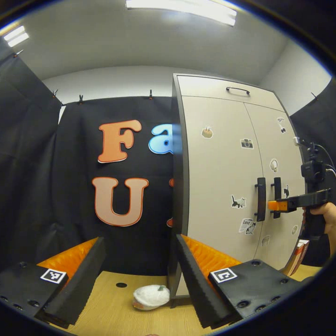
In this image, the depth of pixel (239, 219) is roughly 40cm.
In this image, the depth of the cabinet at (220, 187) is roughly 42cm.
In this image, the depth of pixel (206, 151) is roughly 45cm.
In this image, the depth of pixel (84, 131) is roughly 87cm.
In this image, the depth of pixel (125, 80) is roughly 197cm.
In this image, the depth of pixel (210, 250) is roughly 11cm.
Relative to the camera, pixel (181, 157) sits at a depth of 47cm.
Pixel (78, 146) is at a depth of 83cm.
